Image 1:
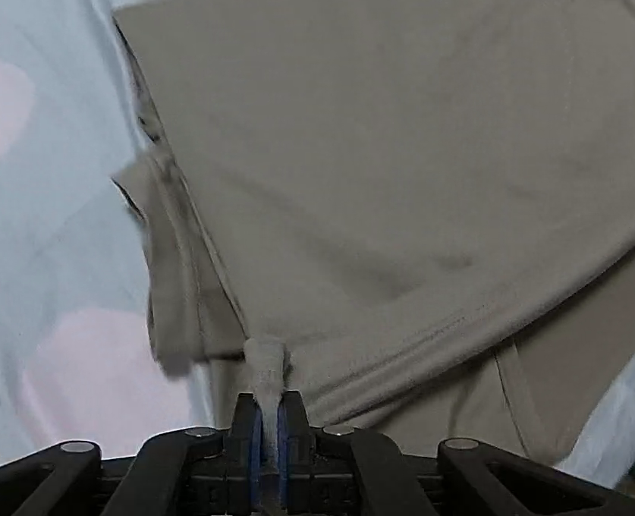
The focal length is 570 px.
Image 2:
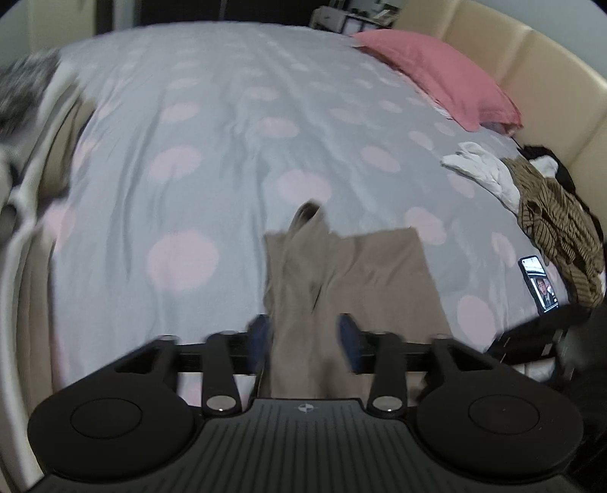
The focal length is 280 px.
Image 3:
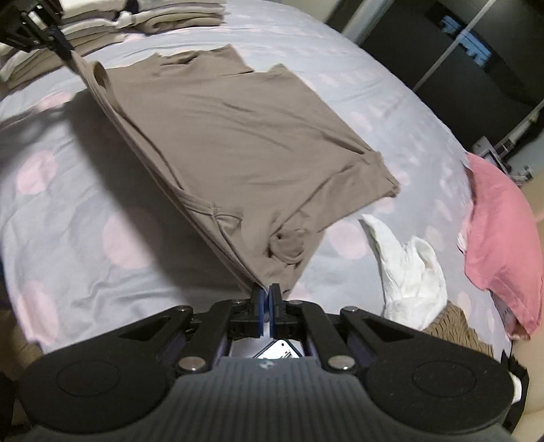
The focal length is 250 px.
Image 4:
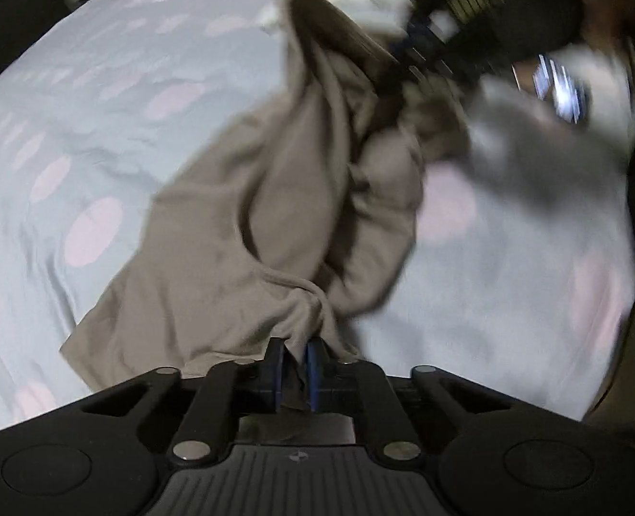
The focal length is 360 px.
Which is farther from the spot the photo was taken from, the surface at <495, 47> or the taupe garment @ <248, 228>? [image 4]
The taupe garment @ <248, 228>.
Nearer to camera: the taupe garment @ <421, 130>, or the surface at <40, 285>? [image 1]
The surface at <40, 285>.
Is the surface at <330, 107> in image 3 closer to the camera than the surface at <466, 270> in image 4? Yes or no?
No.
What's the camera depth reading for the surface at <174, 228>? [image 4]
21.2 cm.
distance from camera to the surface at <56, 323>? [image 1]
20.2 cm.
